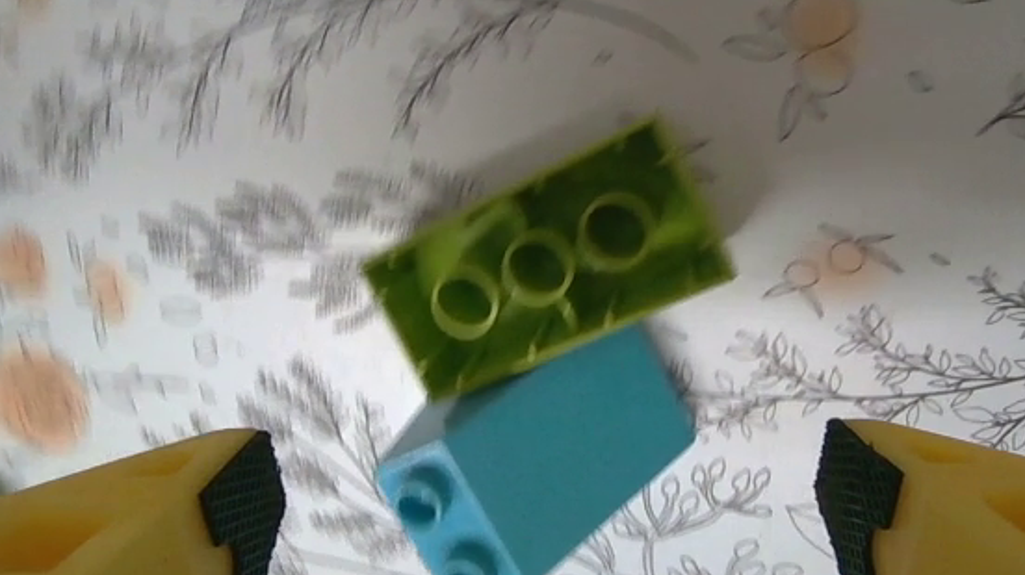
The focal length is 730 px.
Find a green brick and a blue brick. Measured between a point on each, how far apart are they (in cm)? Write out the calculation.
Green brick: at (544, 260), depth ≈ 13.4 cm
Blue brick: at (535, 472), depth ≈ 13.0 cm
Gap across the image ≈ 3.8 cm
Depth gap = 13.4 - 13.0 = 0.4 cm
Total distance = sqrt(gap across the image^2 + depth gap^2) = sqrt(3.8^2 + 0.4^2) = 3.8 cm
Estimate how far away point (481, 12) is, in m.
0.148
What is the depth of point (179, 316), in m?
0.177
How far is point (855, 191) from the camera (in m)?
0.139
